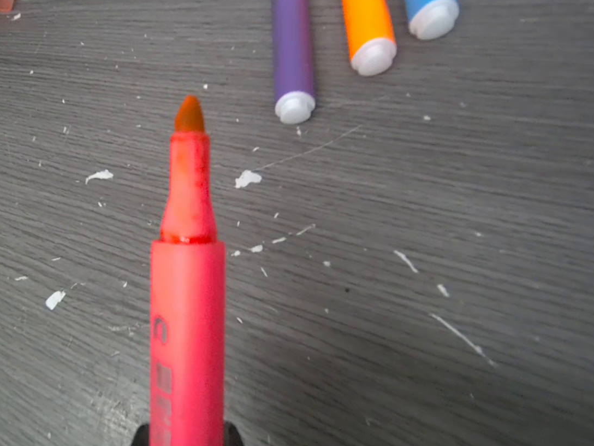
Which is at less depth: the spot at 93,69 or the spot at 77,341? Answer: The spot at 77,341.
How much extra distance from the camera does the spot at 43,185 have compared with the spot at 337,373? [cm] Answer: Approximately 3.0 cm.
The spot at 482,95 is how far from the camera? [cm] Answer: Approximately 15.6 cm.
